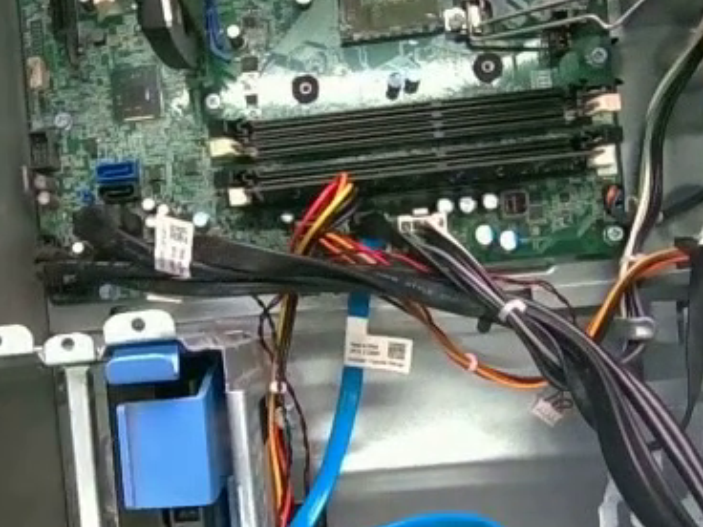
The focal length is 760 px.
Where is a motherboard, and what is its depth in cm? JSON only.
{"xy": [249, 35], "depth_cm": 31.9}
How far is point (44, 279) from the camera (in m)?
0.32
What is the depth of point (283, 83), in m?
0.32
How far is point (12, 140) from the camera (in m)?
0.30
